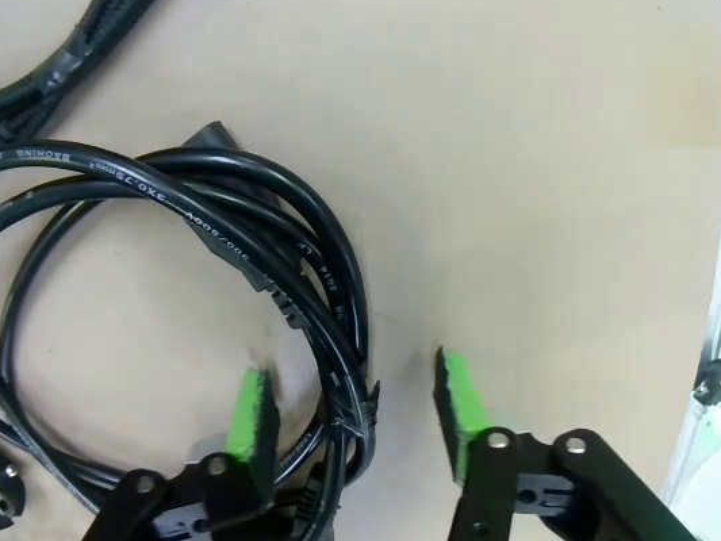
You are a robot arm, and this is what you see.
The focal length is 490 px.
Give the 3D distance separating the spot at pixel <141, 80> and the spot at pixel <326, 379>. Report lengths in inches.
The spot at pixel <141, 80> and the spot at pixel <326, 379> sit about 4.0 in from each other.
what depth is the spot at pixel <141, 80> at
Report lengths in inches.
Measured from the camera, the spot at pixel <141, 80> is 4.8 in away.
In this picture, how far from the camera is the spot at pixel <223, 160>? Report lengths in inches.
Measured from the camera, the spot at pixel <223, 160> is 4.6 in away.
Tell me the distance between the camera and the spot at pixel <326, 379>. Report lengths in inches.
From where the picture was taken, the spot at pixel <326, 379> is about 5.5 in away.
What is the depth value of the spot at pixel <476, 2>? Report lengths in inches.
The camera is separated from the spot at pixel <476, 2> by 4.8 in.
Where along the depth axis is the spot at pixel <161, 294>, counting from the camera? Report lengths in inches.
From where the picture was taken, the spot at pixel <161, 294> is about 5.8 in away.
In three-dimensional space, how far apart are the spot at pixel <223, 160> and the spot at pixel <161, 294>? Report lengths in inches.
A straight line from the spot at pixel <223, 160> to the spot at pixel <161, 294> would be 2.1 in long.
